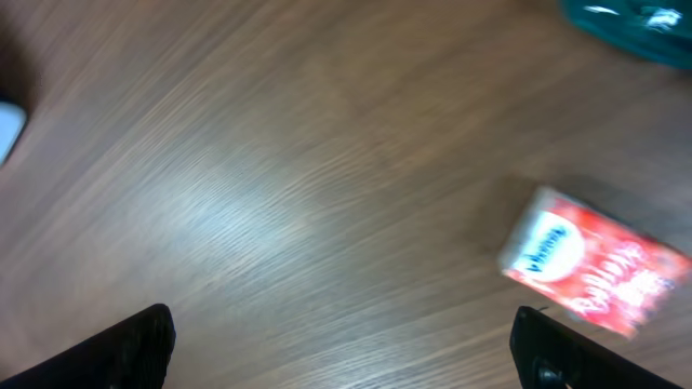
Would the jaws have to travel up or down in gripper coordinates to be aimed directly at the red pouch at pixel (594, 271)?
down
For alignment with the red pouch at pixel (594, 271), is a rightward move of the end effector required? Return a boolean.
true
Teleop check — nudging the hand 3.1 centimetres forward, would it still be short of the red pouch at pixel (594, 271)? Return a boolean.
true
